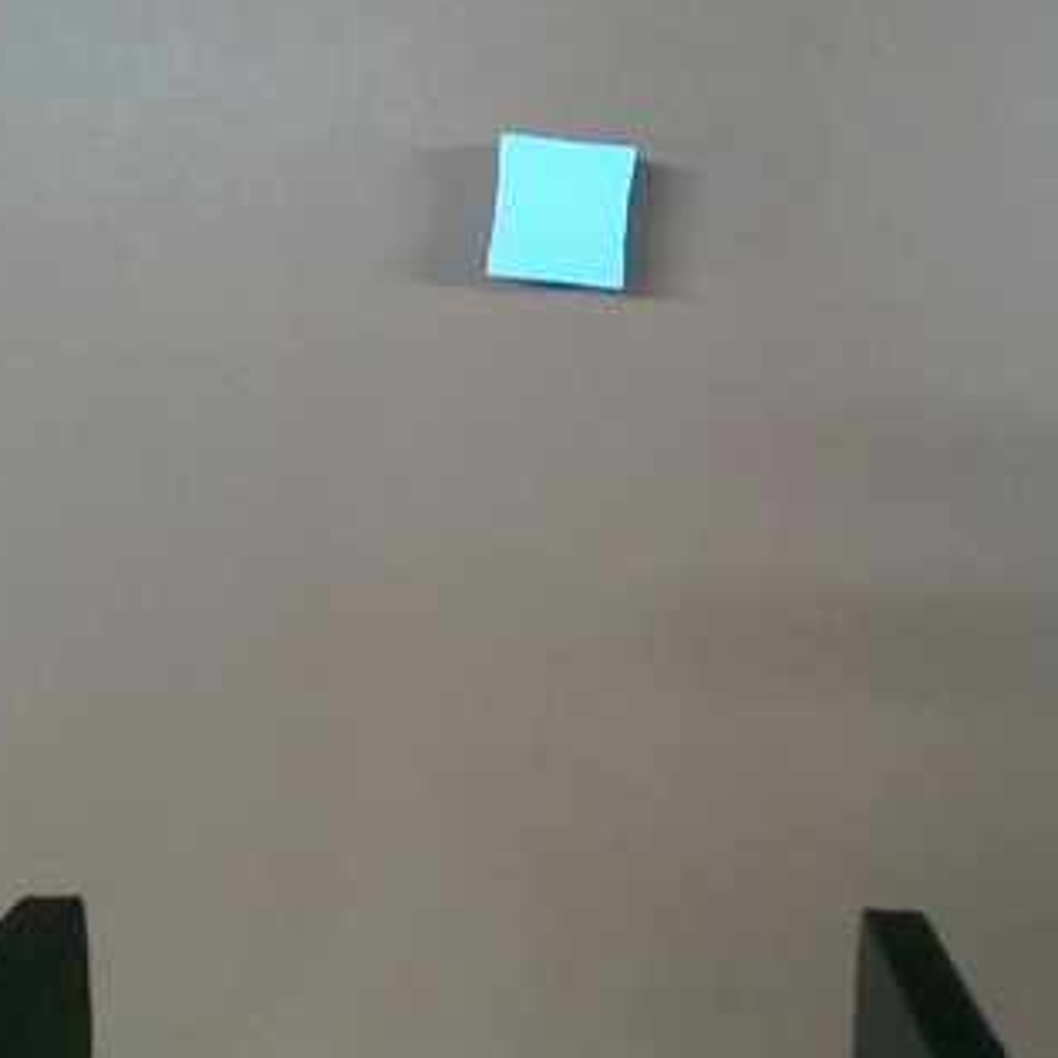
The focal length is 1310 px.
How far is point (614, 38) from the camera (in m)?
0.601
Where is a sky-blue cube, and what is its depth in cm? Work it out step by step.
Position in the image: (564, 190)
Endpoints: (555, 280), (569, 139)
Size in pixels = √((569 − 555)² + (280 − 139)²) = 142 px
True size ≈ 6.0 cm
Distance = focal length × true size ÷ size in pixels = 1310 × 6.0 ÷ 142 = 55.4 cm
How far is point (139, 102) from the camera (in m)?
0.609
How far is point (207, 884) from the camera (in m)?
0.687
